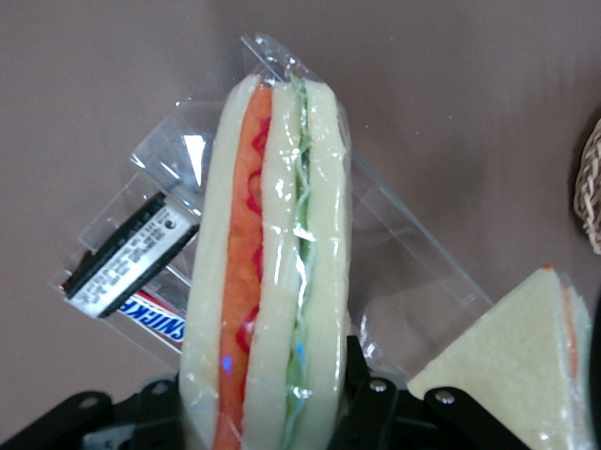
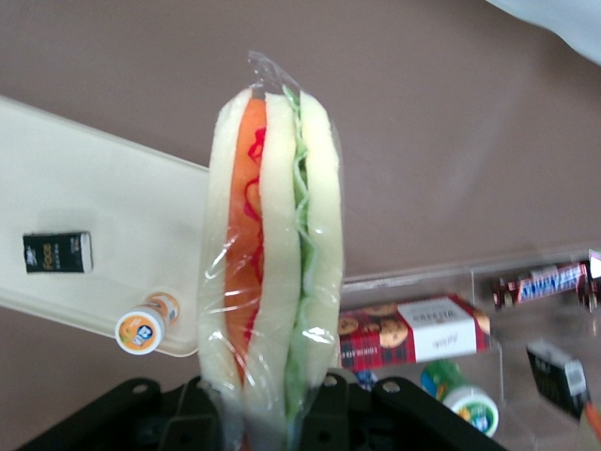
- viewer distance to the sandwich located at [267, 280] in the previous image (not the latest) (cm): 11
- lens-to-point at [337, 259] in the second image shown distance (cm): 13
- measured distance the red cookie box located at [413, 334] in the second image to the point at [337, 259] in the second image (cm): 33
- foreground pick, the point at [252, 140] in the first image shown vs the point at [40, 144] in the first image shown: point at [252, 140] in the first image shown
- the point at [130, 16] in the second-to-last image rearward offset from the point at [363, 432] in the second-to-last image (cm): 20
